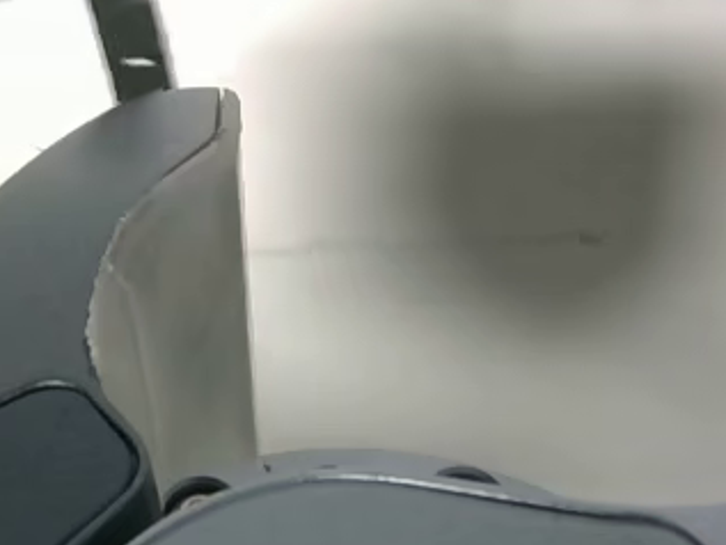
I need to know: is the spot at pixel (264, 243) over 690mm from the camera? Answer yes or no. no
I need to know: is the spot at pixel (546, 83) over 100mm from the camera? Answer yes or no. yes
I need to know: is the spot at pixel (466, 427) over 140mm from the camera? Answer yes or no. yes
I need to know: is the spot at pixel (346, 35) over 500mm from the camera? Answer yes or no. no
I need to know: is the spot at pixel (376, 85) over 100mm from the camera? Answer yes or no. yes
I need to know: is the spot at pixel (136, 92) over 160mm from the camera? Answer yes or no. yes
